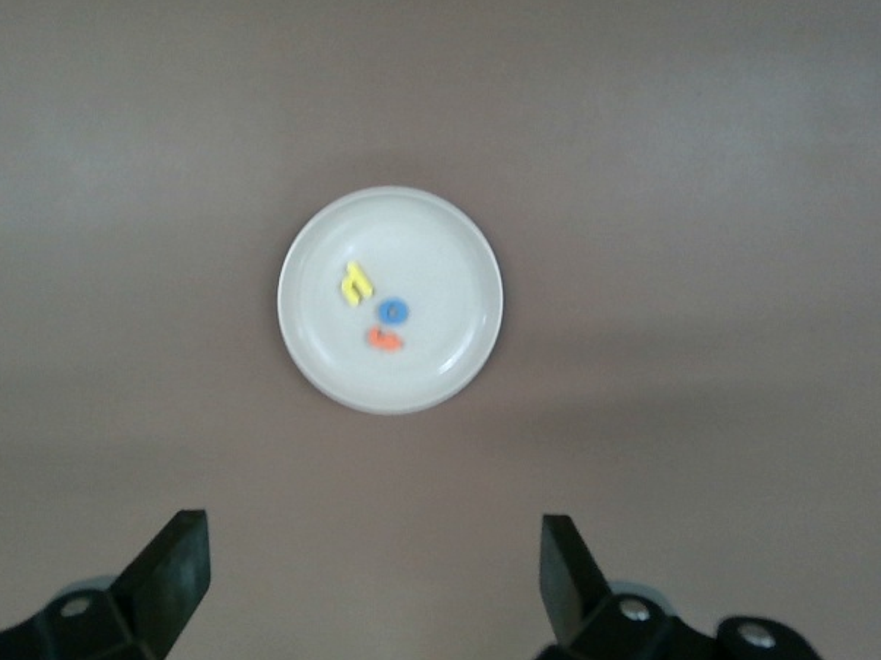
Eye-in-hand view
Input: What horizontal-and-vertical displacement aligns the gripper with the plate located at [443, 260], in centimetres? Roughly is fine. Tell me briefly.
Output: The move is 4 cm to the right and 7 cm up.
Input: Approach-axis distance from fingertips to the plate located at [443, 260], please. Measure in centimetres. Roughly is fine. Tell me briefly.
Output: 36 cm.
